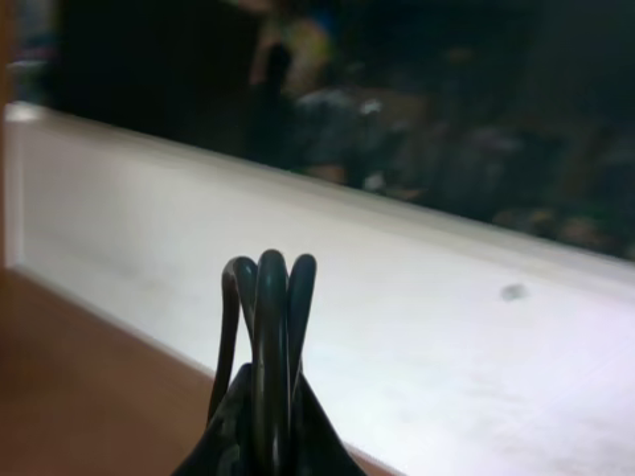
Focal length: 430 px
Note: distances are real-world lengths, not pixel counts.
The Euclidean distance from point (430, 148) to point (233, 164) measures twelve inches.
The Euclidean distance from point (539, 65) to point (81, 214) measures thirty-three inches.
The Euclidean distance from point (33, 262) to point (138, 109) measures eighteen inches.
In the comparison between point (33, 262) and point (279, 158), the closer to the camera is point (279, 158).
From the viewpoint of this photo, point (539, 65) is twenty-three inches away.
Looking through the camera, point (233, 164) is about twenty-eight inches away.
From where the picture was taken, point (430, 148) is about twenty-six inches away.
From the viewpoint of this photo, point (138, 109) is thirty-three inches away.
